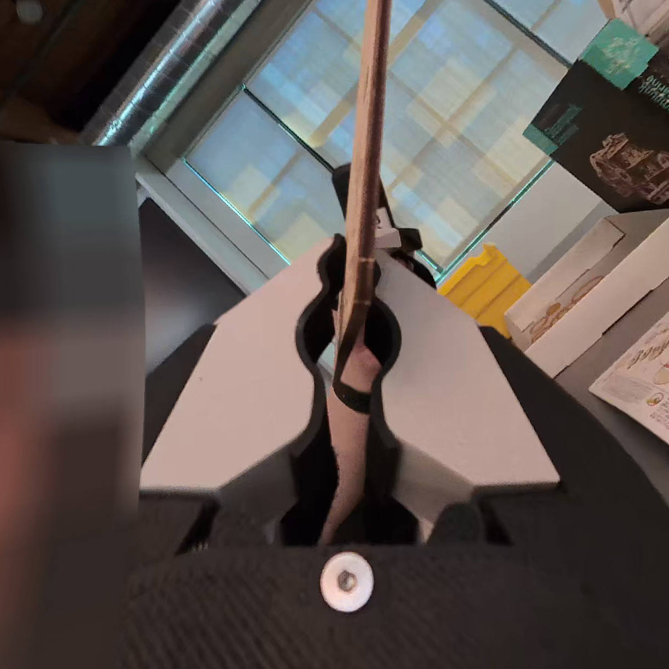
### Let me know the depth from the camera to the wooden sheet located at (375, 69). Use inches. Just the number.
2.9

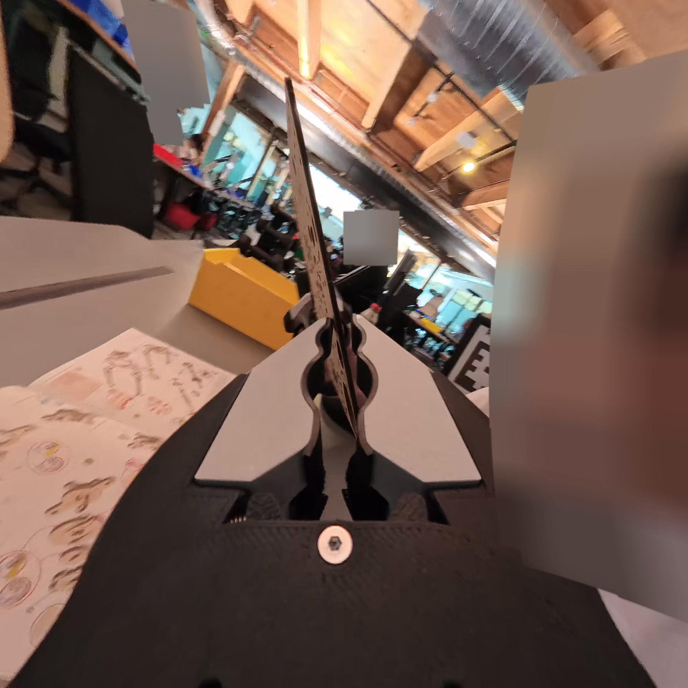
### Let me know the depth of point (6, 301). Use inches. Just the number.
11.4

